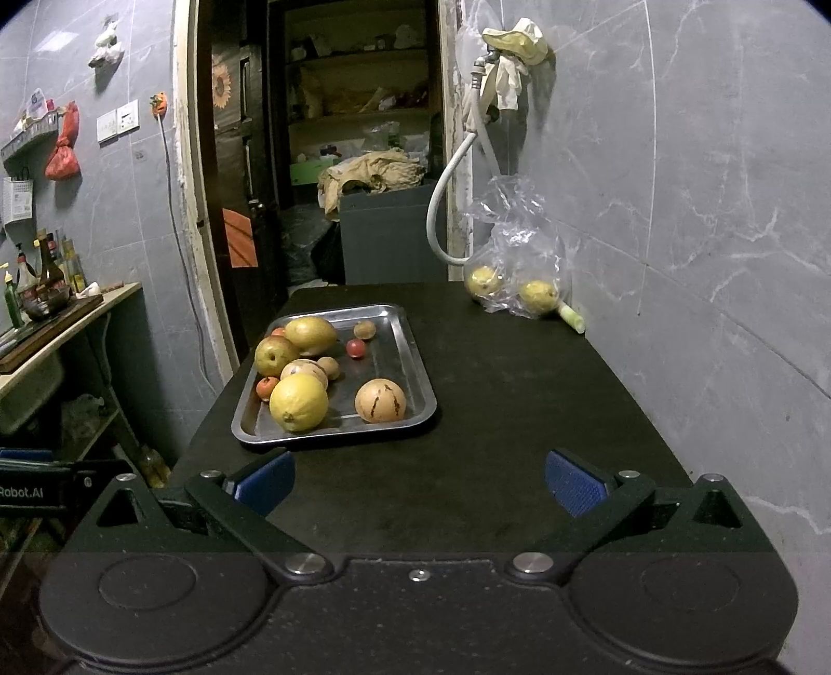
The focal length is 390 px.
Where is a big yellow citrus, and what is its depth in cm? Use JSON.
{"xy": [298, 402], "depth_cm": 33.2}
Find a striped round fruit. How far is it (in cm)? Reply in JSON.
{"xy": [380, 400], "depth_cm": 35.1}
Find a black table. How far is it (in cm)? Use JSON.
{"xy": [519, 415], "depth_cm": 37.5}
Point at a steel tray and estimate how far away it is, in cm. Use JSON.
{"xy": [405, 358], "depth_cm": 47.4}
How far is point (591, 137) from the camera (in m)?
0.416
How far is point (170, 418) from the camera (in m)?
1.173
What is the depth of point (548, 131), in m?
0.560
